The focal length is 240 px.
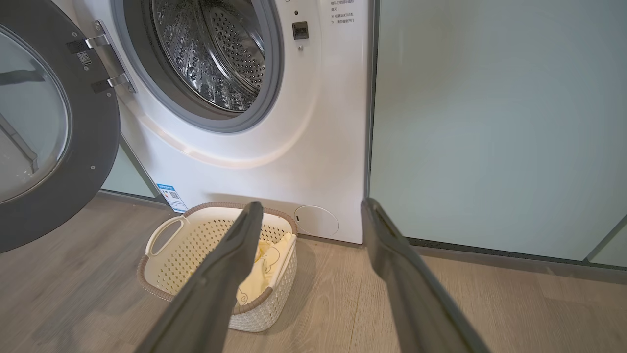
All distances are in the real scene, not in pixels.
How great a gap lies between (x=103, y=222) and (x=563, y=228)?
124.4 centimetres

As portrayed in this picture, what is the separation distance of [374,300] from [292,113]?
0.420 meters

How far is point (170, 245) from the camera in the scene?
52.7cm

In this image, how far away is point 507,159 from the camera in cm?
35.8

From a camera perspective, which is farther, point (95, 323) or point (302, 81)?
point (95, 323)

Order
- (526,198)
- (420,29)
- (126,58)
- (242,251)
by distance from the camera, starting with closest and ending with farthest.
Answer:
1. (242,251)
2. (420,29)
3. (526,198)
4. (126,58)

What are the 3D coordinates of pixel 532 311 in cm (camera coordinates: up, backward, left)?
(-27.0, -45.7, -43.7)

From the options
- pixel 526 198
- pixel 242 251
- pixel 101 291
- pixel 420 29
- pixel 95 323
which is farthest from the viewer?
pixel 101 291

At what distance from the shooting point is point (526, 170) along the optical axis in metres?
0.360

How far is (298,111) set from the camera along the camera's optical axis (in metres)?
0.426

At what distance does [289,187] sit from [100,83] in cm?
42.8

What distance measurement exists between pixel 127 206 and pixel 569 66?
1187 millimetres

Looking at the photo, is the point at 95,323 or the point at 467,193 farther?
the point at 95,323

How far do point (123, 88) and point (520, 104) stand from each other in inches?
27.86

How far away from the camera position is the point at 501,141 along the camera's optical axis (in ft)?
1.135

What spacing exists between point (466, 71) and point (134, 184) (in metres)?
0.876

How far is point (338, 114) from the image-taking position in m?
0.392

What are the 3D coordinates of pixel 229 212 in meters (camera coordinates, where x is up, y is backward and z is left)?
(-0.089, -0.586, 0.202)

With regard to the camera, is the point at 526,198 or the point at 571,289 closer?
the point at 526,198

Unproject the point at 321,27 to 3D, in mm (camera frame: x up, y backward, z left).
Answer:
(199, -322, -11)

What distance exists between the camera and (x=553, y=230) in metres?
0.412

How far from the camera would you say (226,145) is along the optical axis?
1.748 feet

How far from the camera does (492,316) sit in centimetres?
45.9
